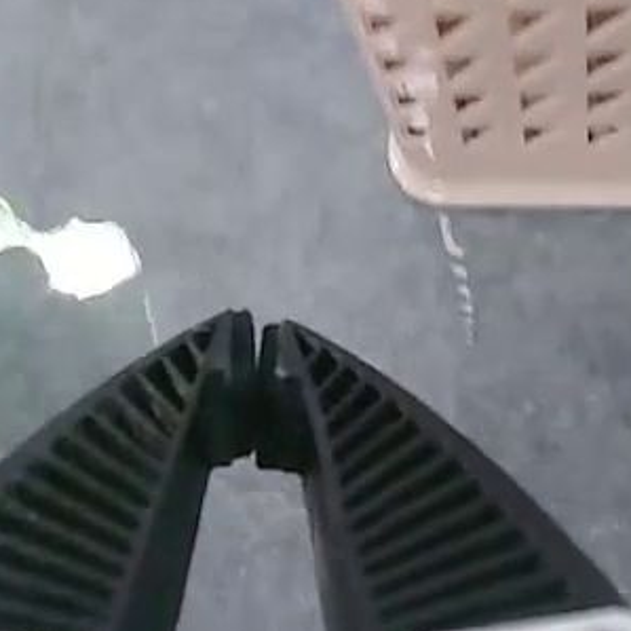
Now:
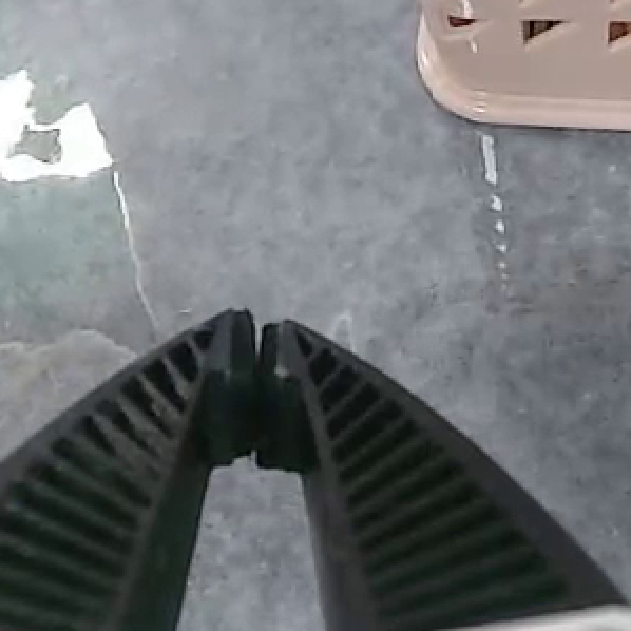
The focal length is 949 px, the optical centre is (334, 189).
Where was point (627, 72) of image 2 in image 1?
[543, 164]
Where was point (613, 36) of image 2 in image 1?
[527, 138]
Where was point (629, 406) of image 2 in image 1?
[559, 413]
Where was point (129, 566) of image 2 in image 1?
on the gripper
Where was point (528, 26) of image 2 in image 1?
[465, 132]
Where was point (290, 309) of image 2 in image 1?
hidden
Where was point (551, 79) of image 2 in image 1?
[489, 167]
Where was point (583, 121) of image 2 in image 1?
[516, 200]
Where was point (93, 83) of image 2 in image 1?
[131, 186]
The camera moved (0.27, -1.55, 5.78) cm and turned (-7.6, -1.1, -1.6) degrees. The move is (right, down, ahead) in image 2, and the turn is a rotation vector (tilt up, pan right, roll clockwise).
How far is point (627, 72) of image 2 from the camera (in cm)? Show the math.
In image 1: (543, 164)
Lens distortion: small
Without the rotation = (543, 164) rotated by (7.6, 1.1, 1.6) degrees = (567, 43)
Parallax in x = 567 - 627 = -60 px
Pixels from centre = 567 - 334 = 233 px
Depth = (focal length * move right - pixels from centre * move ahead) / parallax = (949 * 0.27 - 233 * 5.78) / (-60) = (256.23 - 1346.74) / (-60) = -1090.51 / (-60) = 18.2 cm
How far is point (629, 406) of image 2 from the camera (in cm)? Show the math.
In image 1: (559, 413)
Lens distortion: small
Without the rotation = (559, 413) rotated by (7.6, 1.1, 1.6) degrees = (569, 290)
Parallax in y = 290 - 406 = -116 px
Pixels from centre = 290 - 189 = 101 px
Depth = (focal length * move down - pixels from centre * move ahead) / parallax = (949 * (-1.55) - 101 * 5.78) / (-116) = (-1470.95 - 583.78) / (-116) = -2054.73 / (-116) = 17.7 cm
